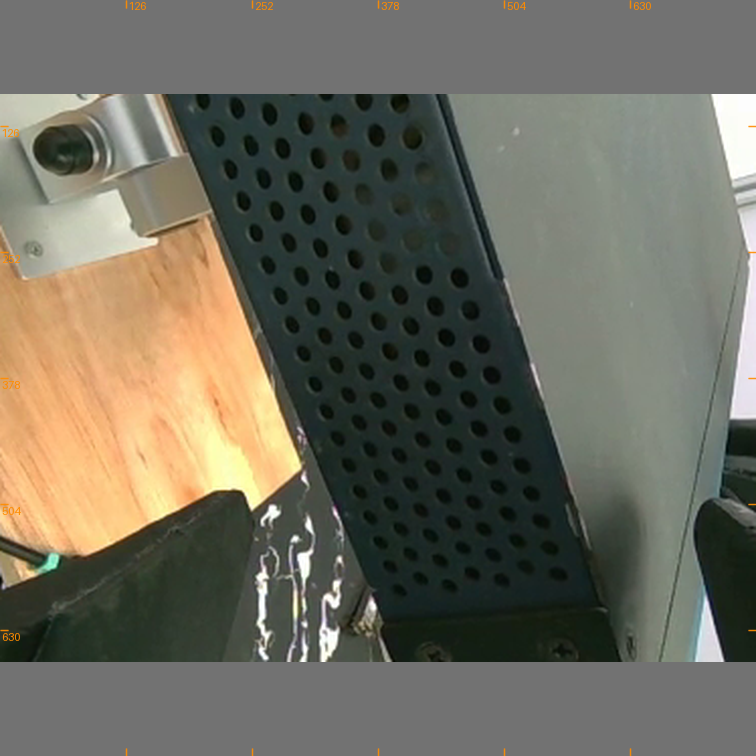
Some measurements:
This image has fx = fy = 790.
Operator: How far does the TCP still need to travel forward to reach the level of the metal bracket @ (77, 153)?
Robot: Roughly 9.8 in ahead of the tips.
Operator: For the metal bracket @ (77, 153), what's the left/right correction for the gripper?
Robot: 7.5 in left, more or less.
